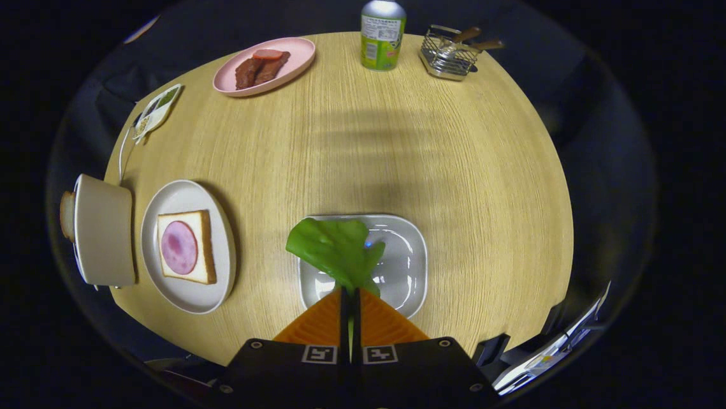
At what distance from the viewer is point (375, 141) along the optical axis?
254 millimetres

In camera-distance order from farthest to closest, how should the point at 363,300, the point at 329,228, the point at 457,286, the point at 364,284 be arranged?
the point at 457,286 > the point at 329,228 > the point at 364,284 > the point at 363,300

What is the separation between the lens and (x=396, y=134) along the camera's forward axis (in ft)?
0.841

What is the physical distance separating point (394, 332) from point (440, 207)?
0.589 ft

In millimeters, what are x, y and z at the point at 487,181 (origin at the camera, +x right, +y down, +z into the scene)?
(165, -35, 240)

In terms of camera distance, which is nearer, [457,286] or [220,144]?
[457,286]

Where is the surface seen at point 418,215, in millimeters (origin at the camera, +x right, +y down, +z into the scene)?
(63, 15, 231)

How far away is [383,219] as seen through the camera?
22.5 centimetres

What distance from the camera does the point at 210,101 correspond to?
0.898 ft

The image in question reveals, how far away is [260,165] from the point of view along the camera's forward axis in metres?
0.247

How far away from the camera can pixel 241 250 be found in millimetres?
222

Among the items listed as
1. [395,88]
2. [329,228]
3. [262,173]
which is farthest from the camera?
[395,88]

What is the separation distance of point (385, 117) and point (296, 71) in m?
0.174

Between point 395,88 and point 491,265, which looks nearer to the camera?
point 491,265

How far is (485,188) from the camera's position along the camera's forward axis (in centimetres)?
23.8

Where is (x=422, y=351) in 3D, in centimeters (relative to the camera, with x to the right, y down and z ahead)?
(2.5, 6.8, 6.2)

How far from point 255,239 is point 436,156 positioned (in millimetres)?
253

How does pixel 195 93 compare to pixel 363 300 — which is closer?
pixel 363 300

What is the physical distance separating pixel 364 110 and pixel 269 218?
0.208 meters

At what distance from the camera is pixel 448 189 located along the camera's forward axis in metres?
0.238

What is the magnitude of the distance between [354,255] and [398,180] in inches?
4.85

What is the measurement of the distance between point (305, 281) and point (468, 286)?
0.190 metres

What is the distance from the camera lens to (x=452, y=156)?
249 millimetres
